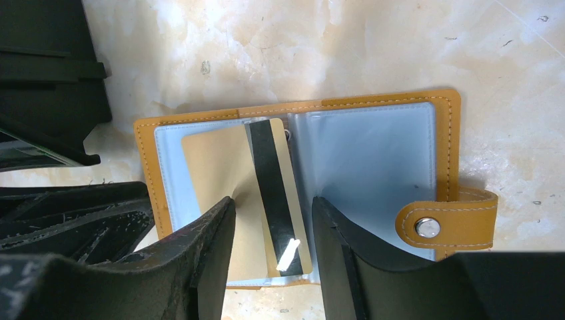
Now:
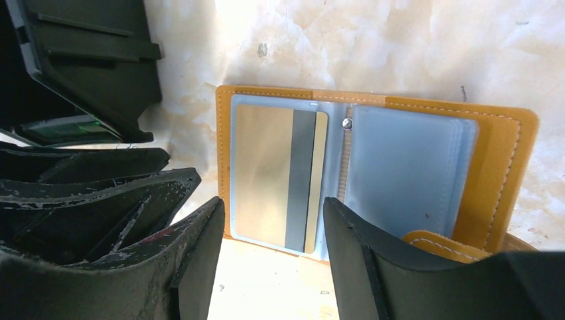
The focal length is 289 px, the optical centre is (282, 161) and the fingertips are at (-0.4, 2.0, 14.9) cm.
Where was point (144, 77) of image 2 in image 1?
[88, 97]
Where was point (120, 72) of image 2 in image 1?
[59, 94]
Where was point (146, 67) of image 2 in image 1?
[91, 87]
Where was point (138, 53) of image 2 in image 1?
[77, 73]
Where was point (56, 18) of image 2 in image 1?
out of view
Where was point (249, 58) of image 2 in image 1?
[193, 76]
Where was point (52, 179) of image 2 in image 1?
out of view
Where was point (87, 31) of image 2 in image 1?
[14, 55]
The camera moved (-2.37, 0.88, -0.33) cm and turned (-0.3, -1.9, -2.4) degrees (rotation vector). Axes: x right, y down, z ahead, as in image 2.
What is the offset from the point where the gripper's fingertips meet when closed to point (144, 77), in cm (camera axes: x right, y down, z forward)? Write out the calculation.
Match in image 1: (88, 97)
Lens distortion: small
Without the rotation = (88, 97) rotated by (0.3, 1.9, 2.4) degrees = (104, 89)
Parallax in x = 104 - 144 = -40 px
Pixels from centre = 104 - 282 = -178 px
Depth = (focal length × move right - pixels from centre × move ahead) / parallax = (289 × (-2.37) - (-178) × (-0.33)) / (-40) = (-684.93 - 58.74) / (-40) = -743.67 / (-40) = 18.6 cm
Right of the camera ≈ -9.0 cm
Down from the camera ≈ -5.5 cm
From the fingertips = (right, down, depth) - fingertips = (-9.0, -5.5, 18.6) - (-0.4, 2.0, 14.9) = (-8.6, -7.5, 3.7) cm
Between the fingers? no
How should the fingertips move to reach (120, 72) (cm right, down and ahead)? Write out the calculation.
Match in image 1: (59, 94)
Lens distortion: small
Without the rotation = (59, 94) rotated by (0.3, 1.9, 2.4) degrees = (77, 85)
Parallax in x = 77 - 120 = -43 px
Pixels from centre = 77 - 282 = -205 px
Depth = (focal length × move right - pixels from centre × move ahead) / parallax = (289 × (-2.37) - (-205) × (-0.33)) / (-43) = (-684.93 - 67.65) / (-43) = -752.58 / (-43) = 17.5 cm
Right of the camera ≈ -10.0 cm
Down from the camera ≈ -5.5 cm
From the fingertips = (right, down, depth) - fingertips = (-10.0, -5.5, 17.5) - (-0.4, 2.0, 14.9) = (-9.6, -7.5, 2.6) cm
Between the fingers? no
